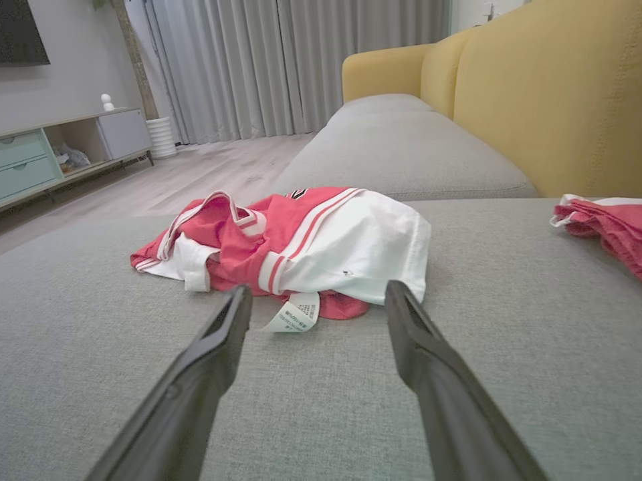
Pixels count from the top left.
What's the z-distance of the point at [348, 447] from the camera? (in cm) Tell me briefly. Approximately 17 centimetres.
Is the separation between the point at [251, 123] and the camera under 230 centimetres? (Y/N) N
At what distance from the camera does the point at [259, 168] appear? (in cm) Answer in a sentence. The point at [259, 168] sits about 250 centimetres away.
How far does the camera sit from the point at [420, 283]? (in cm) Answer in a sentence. That's 25 centimetres.
